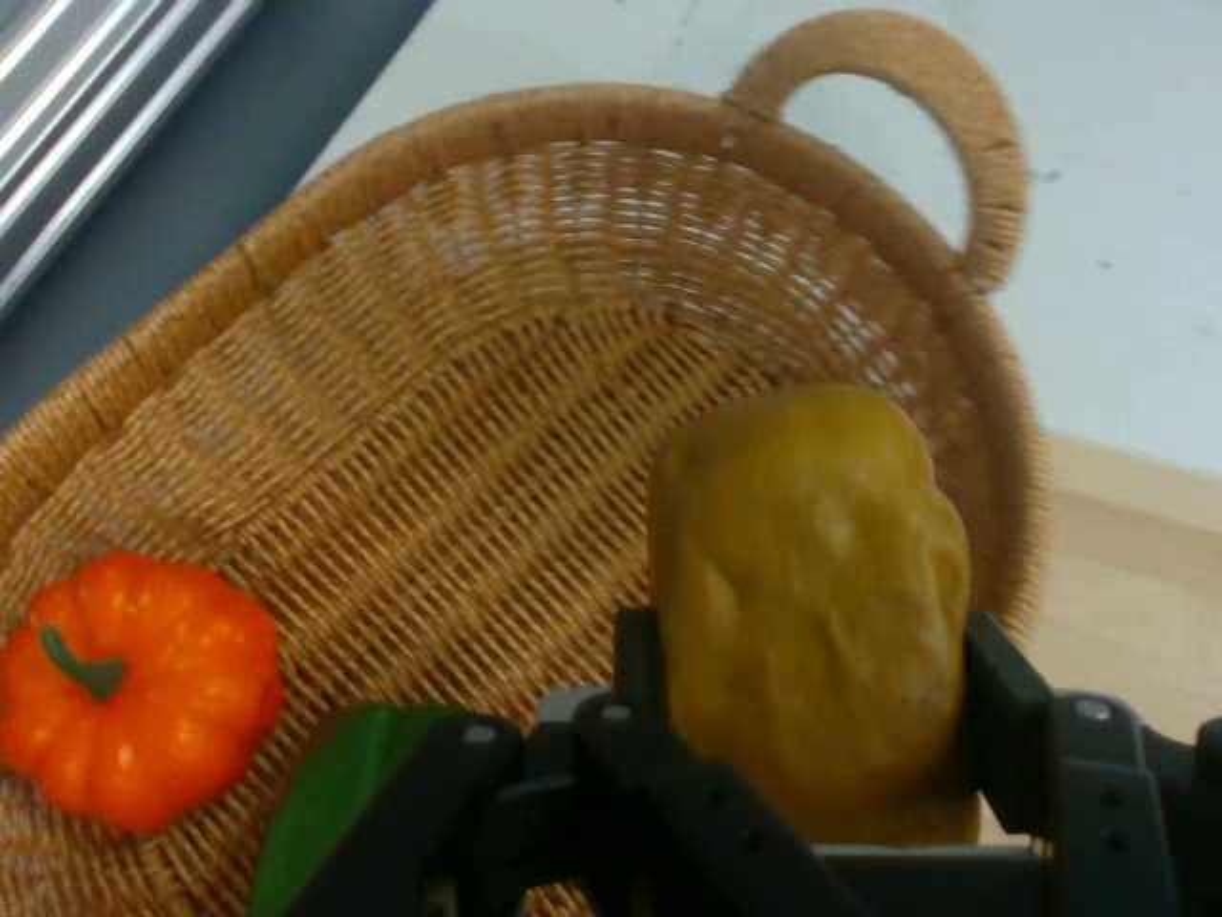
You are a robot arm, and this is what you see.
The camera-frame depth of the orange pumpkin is 33.1 centimeters.
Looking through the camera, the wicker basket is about 42.3 centimeters away.
